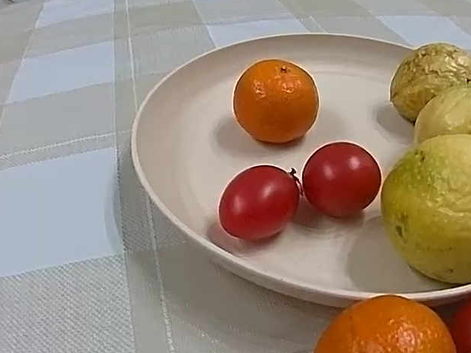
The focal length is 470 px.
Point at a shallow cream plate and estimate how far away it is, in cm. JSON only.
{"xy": [191, 145], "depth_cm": 26.1}
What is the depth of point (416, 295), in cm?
16.0
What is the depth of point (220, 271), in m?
0.207
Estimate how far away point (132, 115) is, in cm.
29.7
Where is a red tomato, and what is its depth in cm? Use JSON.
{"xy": [342, 176], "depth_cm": 20.5}
